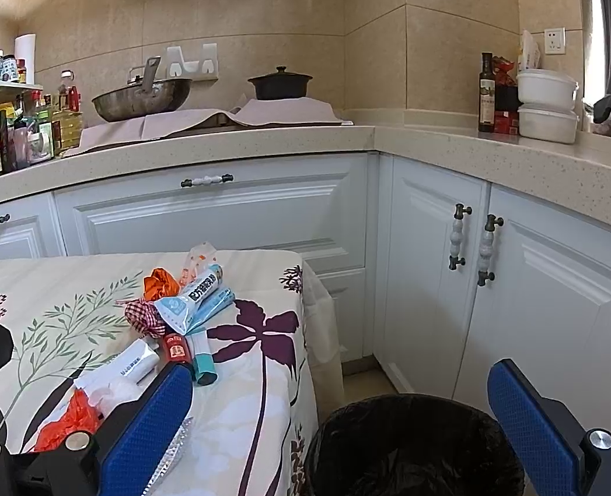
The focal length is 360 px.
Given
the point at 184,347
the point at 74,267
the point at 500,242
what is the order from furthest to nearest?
the point at 74,267 > the point at 500,242 > the point at 184,347

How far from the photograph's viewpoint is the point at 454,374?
2.125ft

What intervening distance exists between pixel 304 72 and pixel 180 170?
0.752 meters

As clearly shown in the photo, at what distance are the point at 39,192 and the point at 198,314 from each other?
2.056ft

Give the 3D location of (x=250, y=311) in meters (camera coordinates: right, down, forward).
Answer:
(-0.062, 0.070, 0.391)

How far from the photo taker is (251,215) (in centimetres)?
83.7

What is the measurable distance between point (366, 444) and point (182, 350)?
0.335m

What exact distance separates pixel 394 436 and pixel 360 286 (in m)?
0.543

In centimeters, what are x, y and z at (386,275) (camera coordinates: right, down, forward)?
(21.1, 7.2, 92.0)

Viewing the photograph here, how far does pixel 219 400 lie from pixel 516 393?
0.235 metres

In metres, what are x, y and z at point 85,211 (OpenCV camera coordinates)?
(-0.518, -0.089, 0.729)

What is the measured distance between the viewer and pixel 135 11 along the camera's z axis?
1018 millimetres

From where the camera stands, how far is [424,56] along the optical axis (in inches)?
33.81

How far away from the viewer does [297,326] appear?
0.381 m

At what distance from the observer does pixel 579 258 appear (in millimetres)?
348

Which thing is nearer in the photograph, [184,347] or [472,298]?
[184,347]

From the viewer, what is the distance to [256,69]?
1213mm

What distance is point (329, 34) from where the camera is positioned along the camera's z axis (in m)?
1.223

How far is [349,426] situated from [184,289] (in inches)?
11.56

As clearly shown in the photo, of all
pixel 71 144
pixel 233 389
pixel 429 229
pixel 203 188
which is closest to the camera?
pixel 233 389

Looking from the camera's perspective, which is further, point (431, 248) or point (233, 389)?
point (431, 248)

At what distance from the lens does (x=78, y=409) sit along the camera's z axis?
197 mm

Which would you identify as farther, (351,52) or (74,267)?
(351,52)
